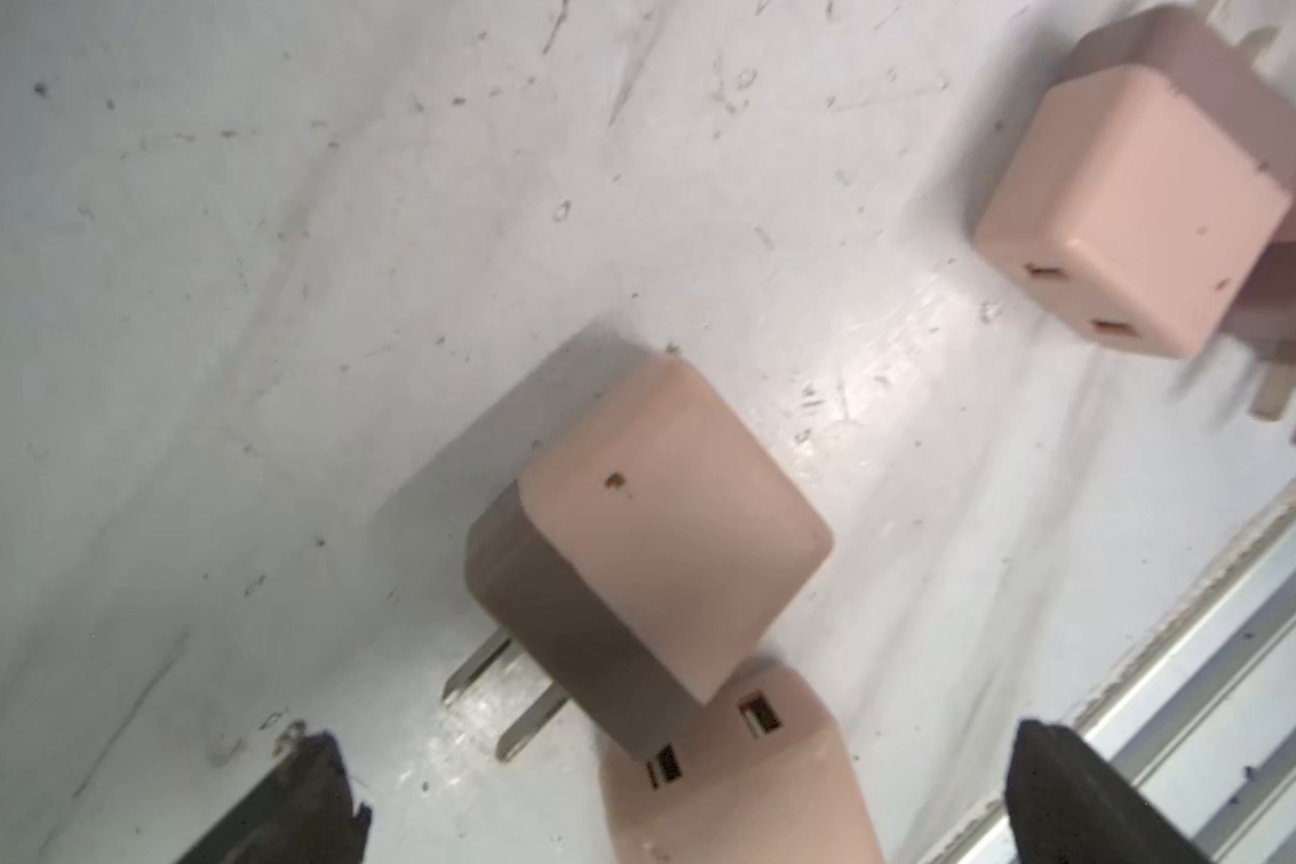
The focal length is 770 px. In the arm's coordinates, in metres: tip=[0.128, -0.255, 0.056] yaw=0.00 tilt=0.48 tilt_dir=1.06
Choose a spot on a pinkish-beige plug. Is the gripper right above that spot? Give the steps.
Pinkish-beige plug: at (747, 853)
Where the gripper would land: (629, 685)
Gap right in the picture: about 0.018 m
Gap up in the picture: about -0.029 m
Picture right, in the arm's axes = (cos(yaw), sin(yaw)) = (cos(0.00), sin(0.00)) = (1.000, 0.000)
Picture up, in the arm's axes = (-sin(yaw), cos(yaw)) = (0.000, 1.000)
Move = gap right * picture right + gap up * picture up = 0.018 * (1.000, 0.000) + (-0.029) * (0.000, 1.000) = (0.018, -0.029) m
New position = tip + move = (0.128, -0.255) + (0.018, -0.029) = (0.146, -0.284) m
Length of the move = sqrt(0.018^2 + (-0.029)^2) = 0.034 m
Lined up (within 0.02 m)? 0.034 >= 0.02, so no
